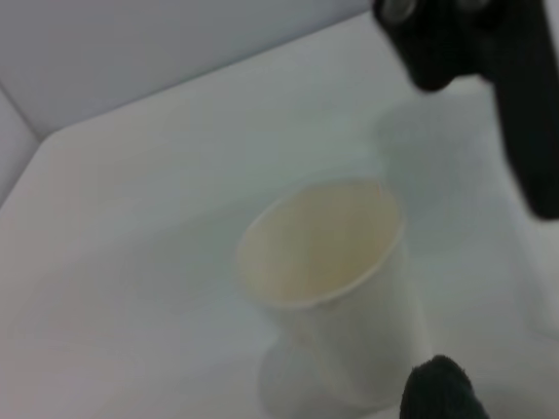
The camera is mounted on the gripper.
The camera sees the white paper cup at a depth of 27 centimeters.
